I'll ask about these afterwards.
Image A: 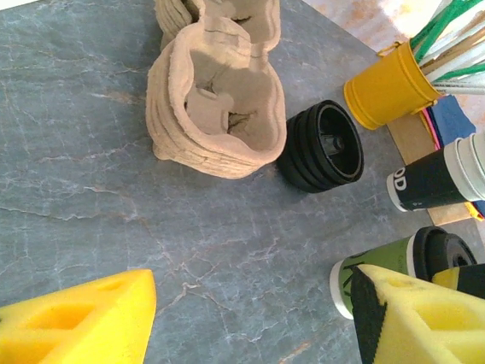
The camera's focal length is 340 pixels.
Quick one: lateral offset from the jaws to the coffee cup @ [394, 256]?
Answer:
About 0.124 meters to the right, I think.
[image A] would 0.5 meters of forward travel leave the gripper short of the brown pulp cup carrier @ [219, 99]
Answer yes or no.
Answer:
no
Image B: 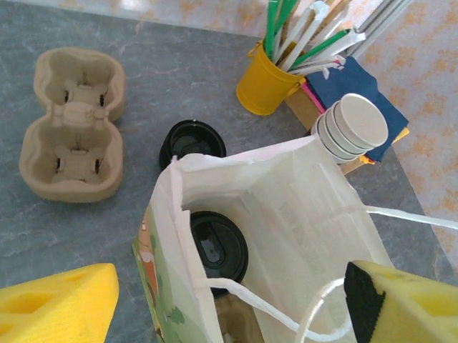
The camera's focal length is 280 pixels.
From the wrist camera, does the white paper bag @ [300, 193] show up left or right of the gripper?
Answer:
Confirmed: right.
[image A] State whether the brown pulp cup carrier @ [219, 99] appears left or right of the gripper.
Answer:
Hmm, left.
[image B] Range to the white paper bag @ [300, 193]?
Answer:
It's about 0.223 meters away.
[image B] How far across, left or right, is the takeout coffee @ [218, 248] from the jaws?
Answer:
0.011 meters to the left to line up with the takeout coffee @ [218, 248].
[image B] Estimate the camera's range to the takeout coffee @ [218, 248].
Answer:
0.296 meters from the camera.
